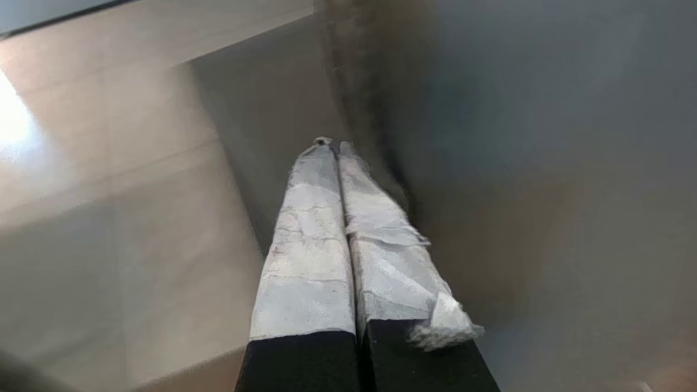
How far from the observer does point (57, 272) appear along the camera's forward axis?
1.09 m

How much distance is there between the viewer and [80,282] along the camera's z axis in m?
1.06

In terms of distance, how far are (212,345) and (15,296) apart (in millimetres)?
503

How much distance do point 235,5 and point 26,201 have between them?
1087mm

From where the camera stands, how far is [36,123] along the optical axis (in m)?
1.52

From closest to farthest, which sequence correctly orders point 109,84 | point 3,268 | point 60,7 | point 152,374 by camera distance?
point 152,374
point 3,268
point 109,84
point 60,7

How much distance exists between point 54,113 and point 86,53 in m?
0.38

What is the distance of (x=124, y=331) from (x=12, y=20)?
67.75 inches

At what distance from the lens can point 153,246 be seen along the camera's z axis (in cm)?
111.9

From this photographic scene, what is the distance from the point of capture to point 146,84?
1.60 metres

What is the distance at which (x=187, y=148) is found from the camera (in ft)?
4.41

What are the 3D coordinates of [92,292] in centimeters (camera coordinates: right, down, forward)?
(-55.6, 21.0, 104.4)

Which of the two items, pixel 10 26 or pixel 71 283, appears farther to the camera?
pixel 10 26

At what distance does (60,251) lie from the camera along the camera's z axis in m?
1.14

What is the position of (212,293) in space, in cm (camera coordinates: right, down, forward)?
(-28.1, 20.0, 101.8)

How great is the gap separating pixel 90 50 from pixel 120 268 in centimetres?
113.5

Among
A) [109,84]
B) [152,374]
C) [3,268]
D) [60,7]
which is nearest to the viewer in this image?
[152,374]

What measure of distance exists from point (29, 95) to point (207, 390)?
1.36 m

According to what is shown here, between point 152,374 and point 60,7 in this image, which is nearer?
point 152,374

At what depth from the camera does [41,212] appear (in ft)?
4.05

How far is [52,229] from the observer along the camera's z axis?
1.19 m

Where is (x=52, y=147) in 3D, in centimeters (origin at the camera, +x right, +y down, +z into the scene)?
(-88.8, -14.7, 142.0)
